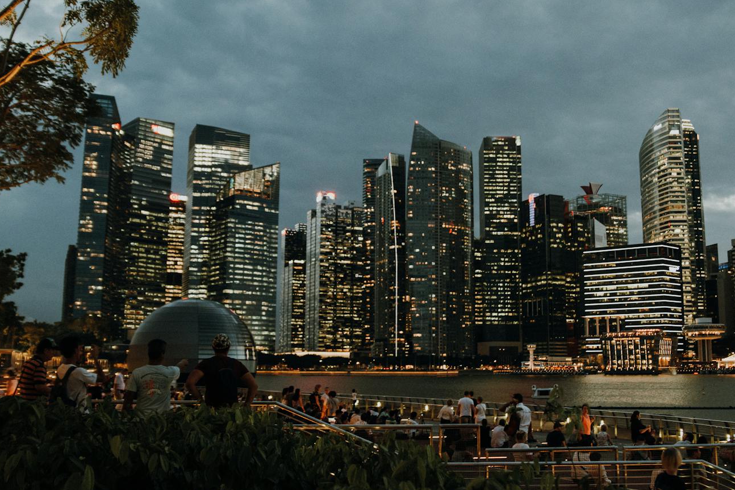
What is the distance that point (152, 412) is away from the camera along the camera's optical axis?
6.25 m

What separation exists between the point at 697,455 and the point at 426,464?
972 centimetres

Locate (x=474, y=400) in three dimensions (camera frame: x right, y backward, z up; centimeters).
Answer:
(366, -2109, -526)

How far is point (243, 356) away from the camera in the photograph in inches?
2009

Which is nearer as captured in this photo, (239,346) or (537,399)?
(239,346)

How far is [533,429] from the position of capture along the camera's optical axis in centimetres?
2397

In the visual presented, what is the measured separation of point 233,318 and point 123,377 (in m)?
26.0

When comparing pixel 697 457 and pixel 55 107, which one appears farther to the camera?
pixel 55 107

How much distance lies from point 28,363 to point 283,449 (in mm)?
6725

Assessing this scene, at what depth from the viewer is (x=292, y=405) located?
19138mm

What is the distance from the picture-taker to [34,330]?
81.9 m

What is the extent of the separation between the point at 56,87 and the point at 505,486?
20.0 meters

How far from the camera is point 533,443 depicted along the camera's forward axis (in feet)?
43.6

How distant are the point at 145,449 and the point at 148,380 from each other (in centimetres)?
415

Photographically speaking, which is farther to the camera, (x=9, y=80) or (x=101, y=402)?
(x=9, y=80)

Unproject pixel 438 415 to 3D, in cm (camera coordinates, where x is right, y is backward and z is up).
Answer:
(243, -2112, -578)

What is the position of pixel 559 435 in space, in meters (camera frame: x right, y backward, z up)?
(3.94, -12.55, -3.89)

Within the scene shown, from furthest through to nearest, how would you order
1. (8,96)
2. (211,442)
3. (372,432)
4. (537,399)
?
(537,399), (8,96), (372,432), (211,442)

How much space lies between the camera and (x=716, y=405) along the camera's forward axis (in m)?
74.8

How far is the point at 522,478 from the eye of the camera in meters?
3.55

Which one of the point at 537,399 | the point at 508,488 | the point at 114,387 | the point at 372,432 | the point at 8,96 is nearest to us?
the point at 508,488

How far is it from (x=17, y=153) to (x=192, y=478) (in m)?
19.8

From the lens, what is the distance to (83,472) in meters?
3.76
